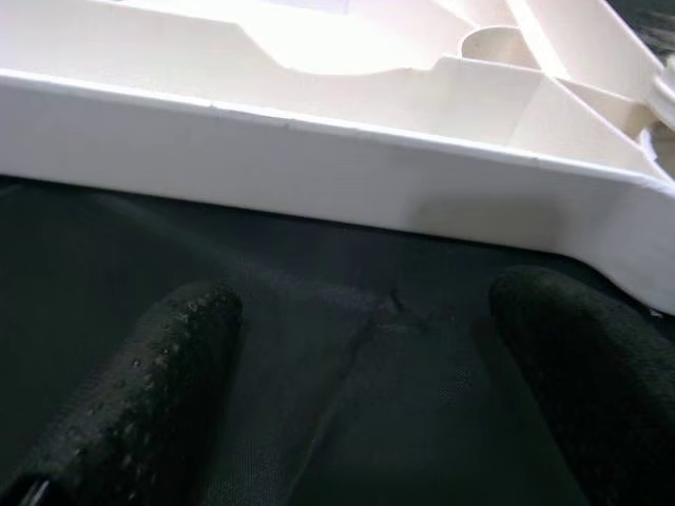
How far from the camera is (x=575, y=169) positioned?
10.9 centimetres

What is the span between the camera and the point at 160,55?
152 mm

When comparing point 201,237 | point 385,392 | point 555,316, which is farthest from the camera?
point 201,237

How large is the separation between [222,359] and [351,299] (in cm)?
4.8

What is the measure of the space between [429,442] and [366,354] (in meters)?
0.03

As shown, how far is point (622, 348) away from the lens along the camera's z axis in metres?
0.07

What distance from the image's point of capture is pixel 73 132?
123 millimetres

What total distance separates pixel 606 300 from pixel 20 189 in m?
0.16

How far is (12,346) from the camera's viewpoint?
102 millimetres

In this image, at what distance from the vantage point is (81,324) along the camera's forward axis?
4.31 inches

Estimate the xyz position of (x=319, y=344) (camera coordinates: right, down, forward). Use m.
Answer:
(-0.006, 0.024, 0.113)

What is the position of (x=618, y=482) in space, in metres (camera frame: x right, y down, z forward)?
(0.041, 0.034, 0.062)

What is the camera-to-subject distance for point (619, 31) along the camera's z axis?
0.18 metres

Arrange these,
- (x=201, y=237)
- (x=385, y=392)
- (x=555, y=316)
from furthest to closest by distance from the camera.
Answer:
(x=201, y=237)
(x=385, y=392)
(x=555, y=316)

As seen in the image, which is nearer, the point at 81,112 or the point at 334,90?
the point at 81,112

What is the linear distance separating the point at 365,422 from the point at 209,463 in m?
0.04

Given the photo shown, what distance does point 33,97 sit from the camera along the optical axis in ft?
0.38

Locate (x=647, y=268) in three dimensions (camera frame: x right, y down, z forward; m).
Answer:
(0.089, 0.004, 0.122)

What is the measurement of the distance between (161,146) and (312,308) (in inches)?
2.52

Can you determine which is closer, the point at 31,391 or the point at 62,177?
the point at 31,391

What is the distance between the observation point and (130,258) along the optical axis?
122 mm

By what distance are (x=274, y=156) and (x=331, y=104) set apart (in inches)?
1.91
